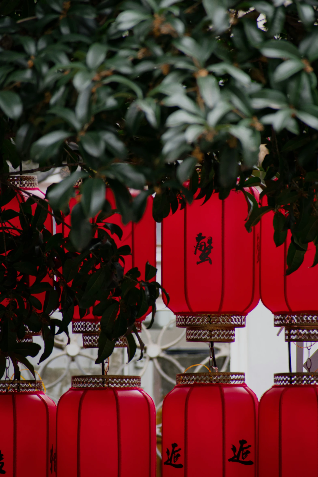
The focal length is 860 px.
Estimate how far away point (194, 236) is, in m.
2.537
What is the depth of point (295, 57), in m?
1.598
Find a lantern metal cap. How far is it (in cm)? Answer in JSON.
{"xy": [210, 378], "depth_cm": 257.9}
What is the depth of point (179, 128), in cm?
154.7
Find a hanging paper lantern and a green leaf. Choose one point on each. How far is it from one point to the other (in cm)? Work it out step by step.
Hanging paper lantern: pixel (137, 259), depth ≈ 258.6 cm
Green leaf: pixel (80, 228), depth ≈ 155.1 cm
Offset in the image plane ≈ 11.0 cm
Depth offset = 258.6 − 155.1 = 103.5 cm
Total distance = √(offset in the image plane² + depth offset²) = √(11.0² + 103.5²) = 104.1 cm
